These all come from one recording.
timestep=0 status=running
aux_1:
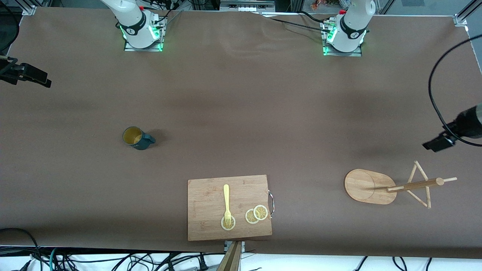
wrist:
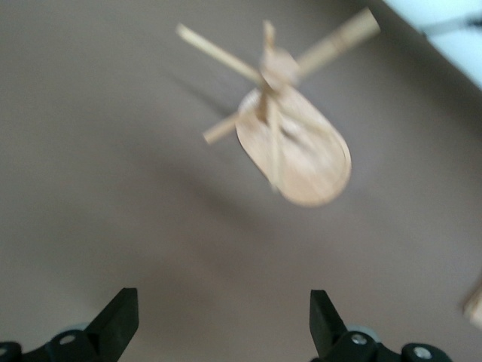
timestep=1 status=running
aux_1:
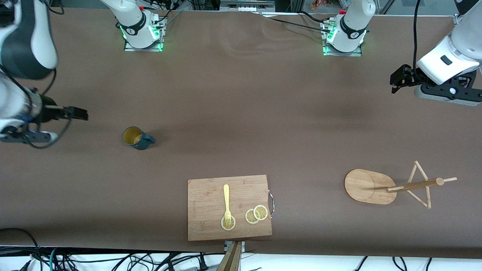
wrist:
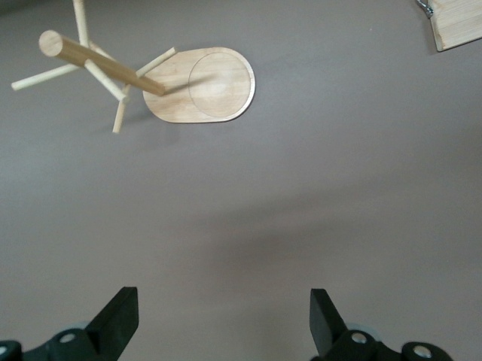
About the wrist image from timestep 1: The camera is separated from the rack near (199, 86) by 22 inches.
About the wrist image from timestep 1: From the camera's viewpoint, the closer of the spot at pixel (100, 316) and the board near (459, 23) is the spot at pixel (100, 316).
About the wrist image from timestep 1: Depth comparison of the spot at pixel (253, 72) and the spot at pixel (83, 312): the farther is the spot at pixel (83, 312).
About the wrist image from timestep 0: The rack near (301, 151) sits 19 inches from the camera.
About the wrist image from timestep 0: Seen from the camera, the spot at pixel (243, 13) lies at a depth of 18 inches.
